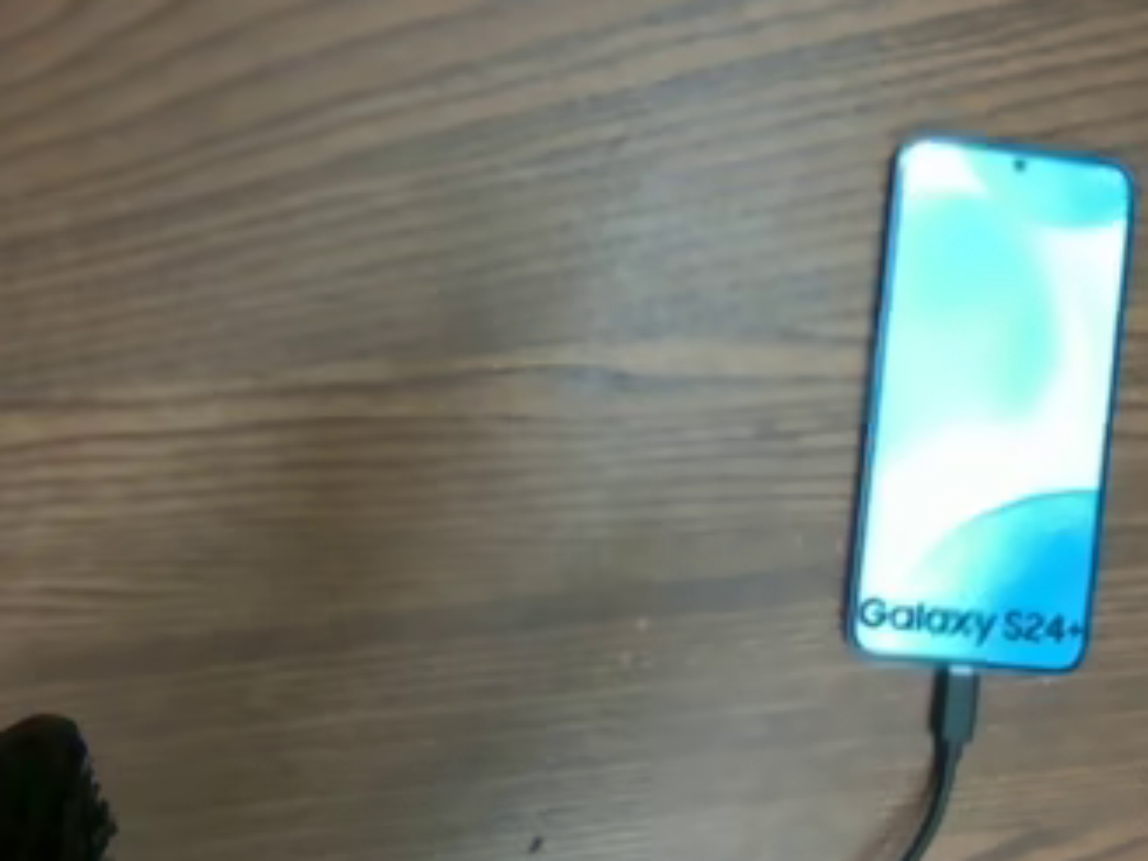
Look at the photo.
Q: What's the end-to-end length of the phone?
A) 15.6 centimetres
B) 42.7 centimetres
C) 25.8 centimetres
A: A
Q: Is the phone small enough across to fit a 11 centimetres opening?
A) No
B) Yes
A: B
